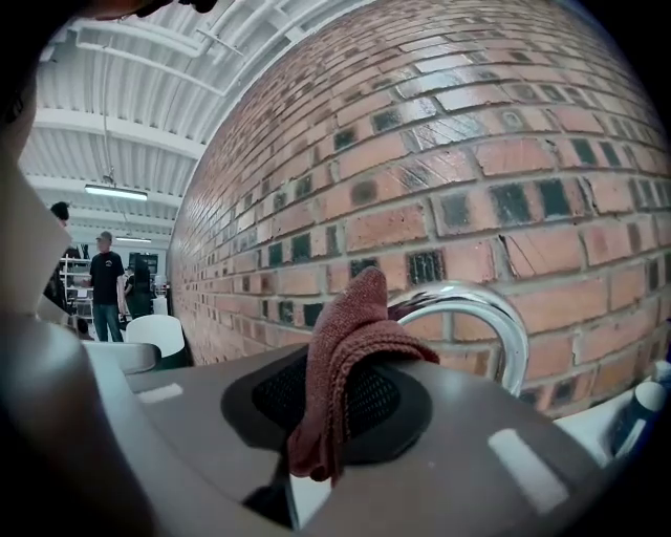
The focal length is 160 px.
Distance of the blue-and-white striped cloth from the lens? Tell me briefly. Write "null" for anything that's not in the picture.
null
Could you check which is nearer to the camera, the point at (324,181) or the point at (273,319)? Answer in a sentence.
Of the two, the point at (324,181) and the point at (273,319), the one nearest the camera is the point at (324,181).
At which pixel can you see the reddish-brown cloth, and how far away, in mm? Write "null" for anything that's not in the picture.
(342,363), 75mm
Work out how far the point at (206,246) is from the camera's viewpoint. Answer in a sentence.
The distance between the camera and the point at (206,246) comes out to 671mm.
